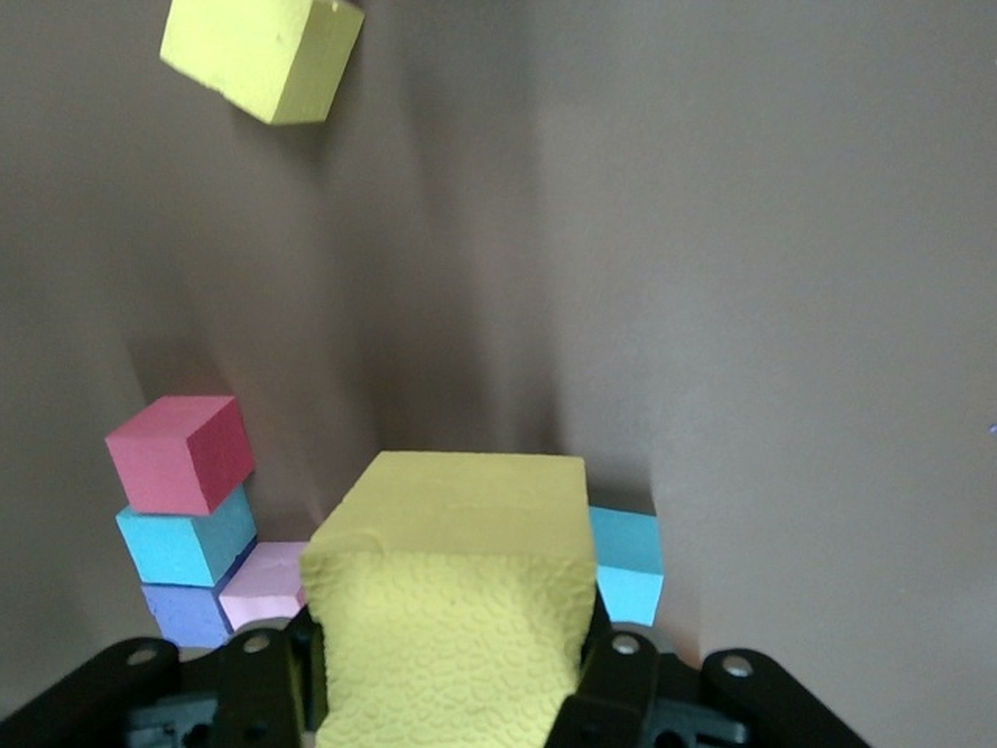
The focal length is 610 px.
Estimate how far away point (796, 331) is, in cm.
34.8
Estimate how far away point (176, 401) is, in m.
0.427
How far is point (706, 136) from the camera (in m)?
0.313
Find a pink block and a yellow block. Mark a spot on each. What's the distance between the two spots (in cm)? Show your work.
Pink block: at (181, 455), depth ≈ 38.0 cm
Yellow block: at (274, 55), depth ≈ 26.9 cm
Offset in the image plane ≈ 21.8 cm
Depth offset = 38.0 − 26.9 = 11.1 cm
Distance = √(offset in the image plane² + depth offset²) = √(21.8² + 11.1²) = 24.5 cm
